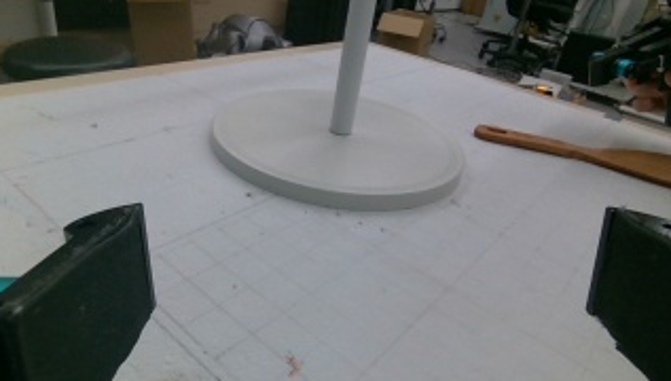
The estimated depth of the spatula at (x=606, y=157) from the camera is 0.466 m.
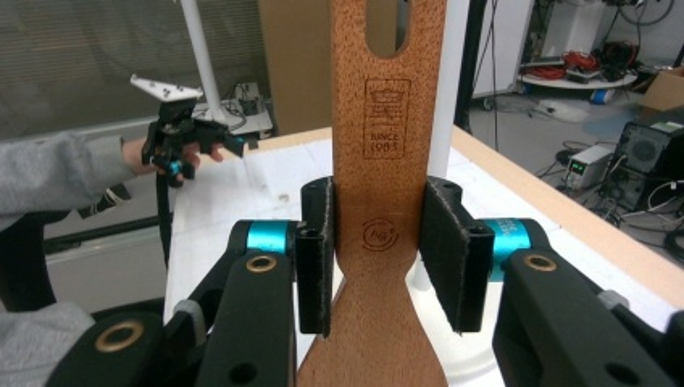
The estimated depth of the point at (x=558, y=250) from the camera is 0.423 m.
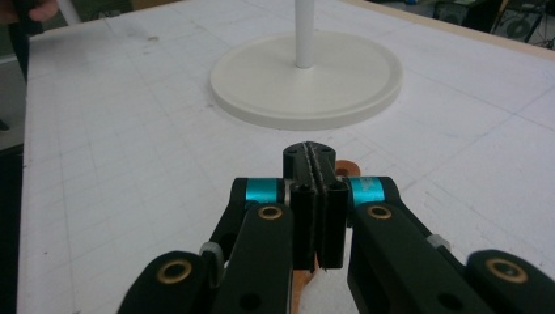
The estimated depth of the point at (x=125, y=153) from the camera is 0.235 m.
